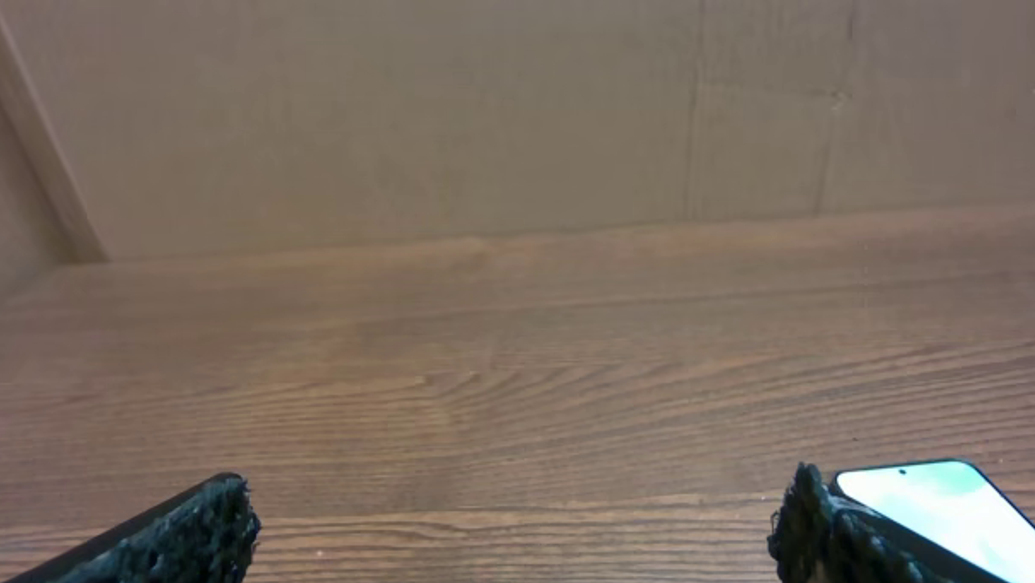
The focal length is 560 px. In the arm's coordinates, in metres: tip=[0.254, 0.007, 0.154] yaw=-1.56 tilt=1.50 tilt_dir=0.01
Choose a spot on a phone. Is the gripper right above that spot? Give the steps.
Phone: at (936, 496)
Where the gripper would land: below the image
Offset right in the image: about 0.194 m
Offset up in the image: about 0.123 m
Image right, in the arm's axes = (cos(yaw), sin(yaw)) = (cos(-1.56), sin(-1.56)) = (0.011, -1.000)
Image up, in the arm's axes = (-sin(yaw), cos(yaw)) = (1.000, 0.011)
Move = offset right * image right + offset up * image up = 0.194 * (0.011, -1.000) + 0.123 * (1.000, 0.011) = (0.125, -0.193) m
Target = tip + move = (0.254, 0.007) + (0.125, -0.193) = (0.379, -0.186) m
Distance to move = sqrt(0.125^2 + (-0.193)^2) = 0.230 m
Lined up (within 0.02 m)? 0.230 >= 0.02, so no
